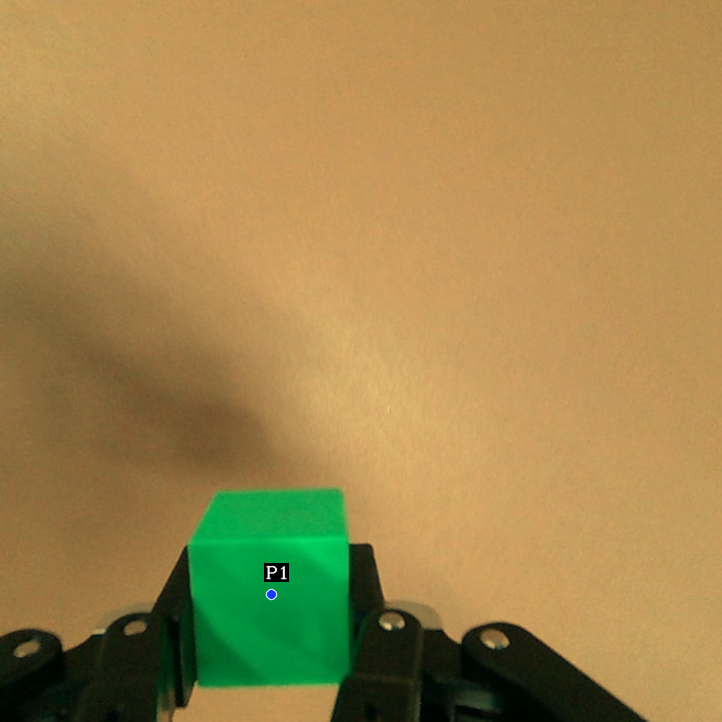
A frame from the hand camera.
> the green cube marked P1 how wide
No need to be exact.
Just about 35 millimeters.
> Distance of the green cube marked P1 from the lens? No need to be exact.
129 millimeters.
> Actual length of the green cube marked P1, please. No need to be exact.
My estimate is 50 millimeters.
